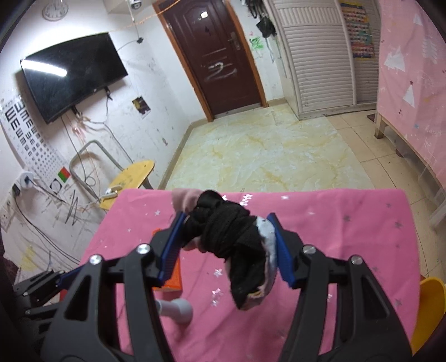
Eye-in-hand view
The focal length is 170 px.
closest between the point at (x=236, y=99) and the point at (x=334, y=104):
The point at (x=334, y=104).
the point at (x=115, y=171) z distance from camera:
1.08m.
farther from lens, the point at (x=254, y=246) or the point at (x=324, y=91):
The point at (x=324, y=91).
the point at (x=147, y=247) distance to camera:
0.07m.
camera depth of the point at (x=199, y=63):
1.90m.
